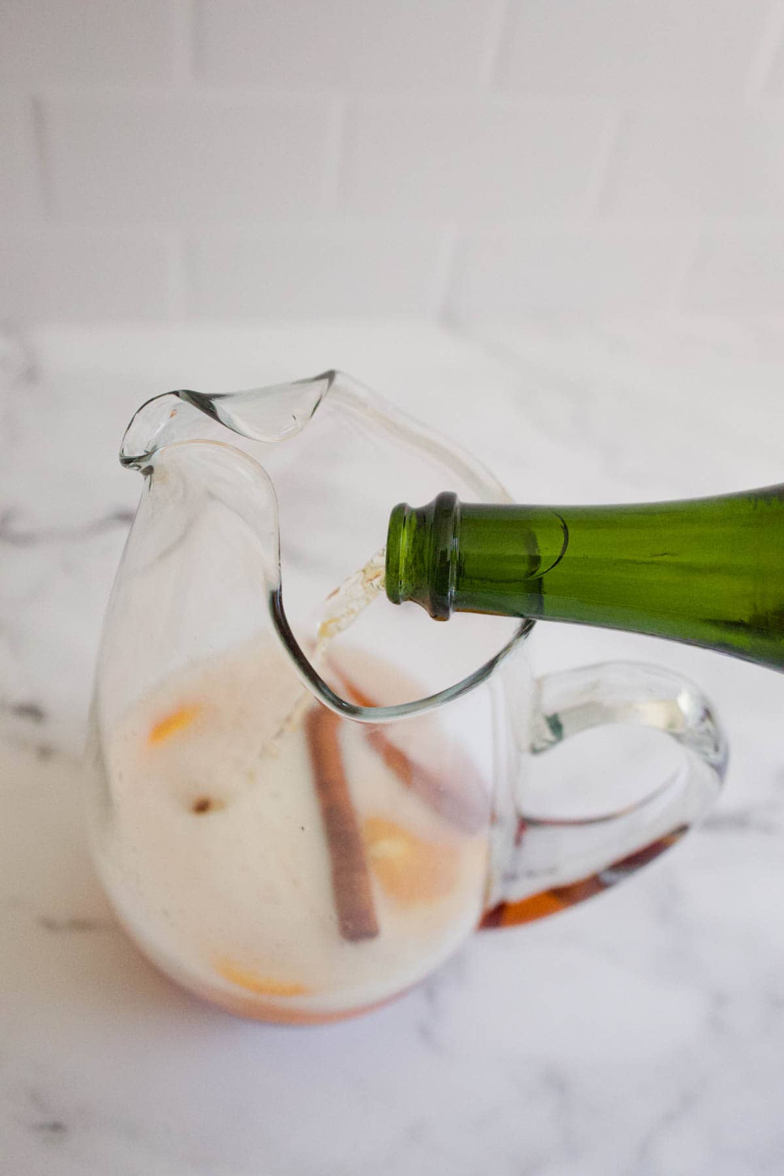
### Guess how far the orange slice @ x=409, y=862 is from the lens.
46.1 centimetres.

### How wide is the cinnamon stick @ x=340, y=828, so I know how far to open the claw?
1.0 centimetres.

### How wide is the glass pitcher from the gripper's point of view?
14.1 centimetres.

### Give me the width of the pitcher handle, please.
5.6 centimetres.

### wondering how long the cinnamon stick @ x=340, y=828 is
6.9 centimetres.

